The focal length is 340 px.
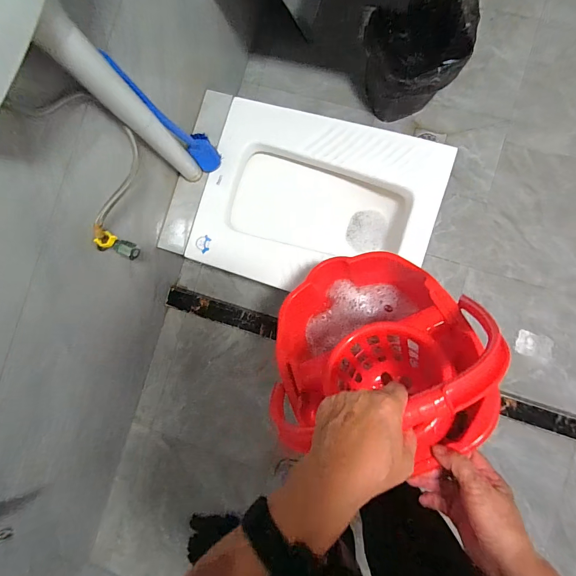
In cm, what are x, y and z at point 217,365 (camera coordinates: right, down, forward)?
(-23.2, 24.3, 110.2)

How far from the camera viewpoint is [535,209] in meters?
1.071

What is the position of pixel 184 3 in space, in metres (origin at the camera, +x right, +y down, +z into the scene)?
(-0.231, -0.635, 0.704)

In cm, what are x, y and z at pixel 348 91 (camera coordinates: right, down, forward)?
(20.6, -68.5, 113.6)

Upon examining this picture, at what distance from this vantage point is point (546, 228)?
1.063 meters

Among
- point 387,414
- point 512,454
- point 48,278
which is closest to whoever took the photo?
point 387,414

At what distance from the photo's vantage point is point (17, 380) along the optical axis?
1.917ft

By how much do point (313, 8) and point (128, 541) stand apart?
1785mm

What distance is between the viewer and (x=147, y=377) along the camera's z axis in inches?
43.54

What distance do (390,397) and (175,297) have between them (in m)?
0.919

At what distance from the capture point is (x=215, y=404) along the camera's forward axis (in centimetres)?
111.3

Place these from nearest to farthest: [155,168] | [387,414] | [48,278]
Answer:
[387,414]
[48,278]
[155,168]

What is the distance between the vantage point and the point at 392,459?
0.292 metres

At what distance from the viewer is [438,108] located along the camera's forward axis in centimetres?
106.7

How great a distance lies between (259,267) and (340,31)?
0.814 m

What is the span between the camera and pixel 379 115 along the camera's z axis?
111.7 cm

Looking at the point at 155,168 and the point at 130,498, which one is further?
the point at 130,498

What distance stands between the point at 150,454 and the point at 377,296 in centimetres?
92.4

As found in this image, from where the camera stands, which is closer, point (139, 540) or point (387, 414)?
point (387, 414)

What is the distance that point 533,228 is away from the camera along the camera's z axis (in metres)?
1.071

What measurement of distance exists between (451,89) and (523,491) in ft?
4.169

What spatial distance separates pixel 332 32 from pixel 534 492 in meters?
1.534

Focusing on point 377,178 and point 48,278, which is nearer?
point 48,278
